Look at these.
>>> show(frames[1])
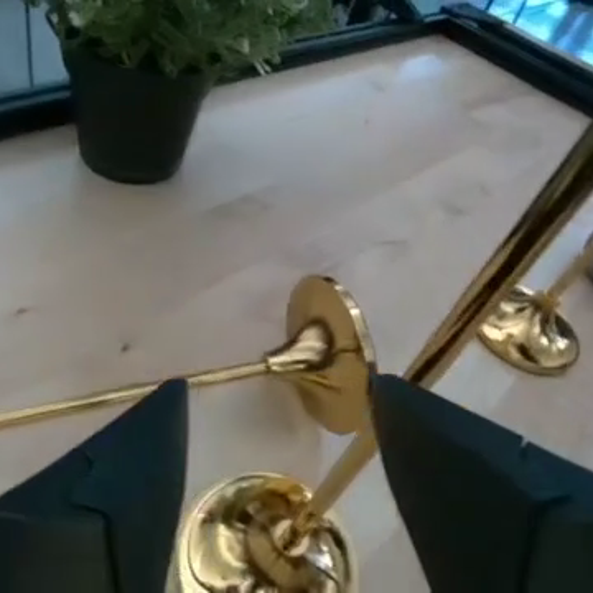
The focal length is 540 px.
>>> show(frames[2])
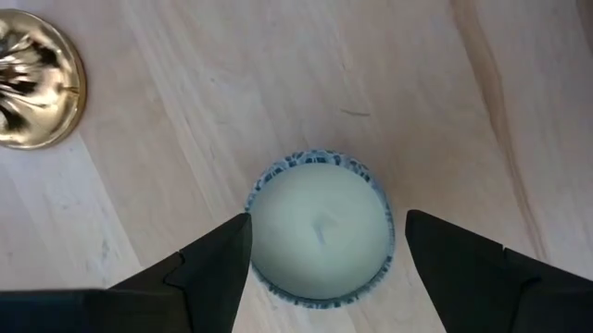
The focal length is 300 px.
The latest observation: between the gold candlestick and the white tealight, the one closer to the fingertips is the white tealight.
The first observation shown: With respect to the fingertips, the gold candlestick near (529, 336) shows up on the right side of the frame.
